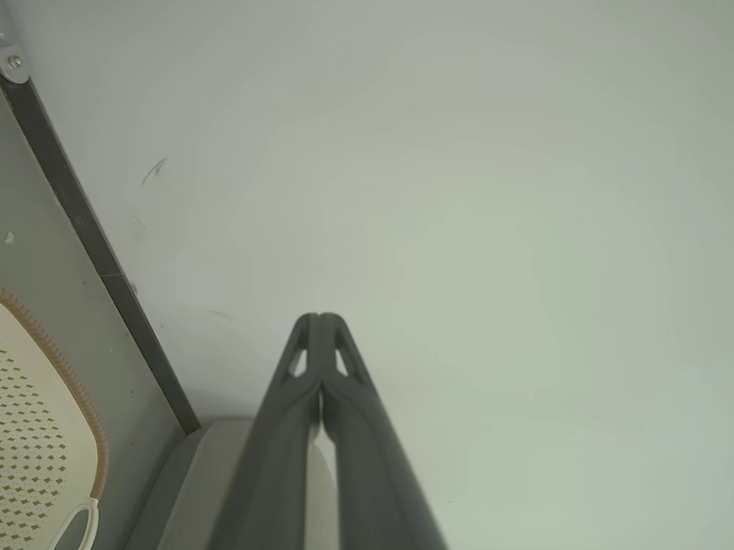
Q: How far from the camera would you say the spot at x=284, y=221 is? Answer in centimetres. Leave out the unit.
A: 52.9
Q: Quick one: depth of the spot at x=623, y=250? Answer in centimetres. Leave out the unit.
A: 50.4
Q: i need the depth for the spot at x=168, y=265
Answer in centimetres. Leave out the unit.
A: 58.9
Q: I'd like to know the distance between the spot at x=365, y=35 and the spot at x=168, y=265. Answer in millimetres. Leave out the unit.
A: 427
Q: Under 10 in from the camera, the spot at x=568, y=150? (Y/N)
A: N
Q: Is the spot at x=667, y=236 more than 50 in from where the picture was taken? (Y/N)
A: N
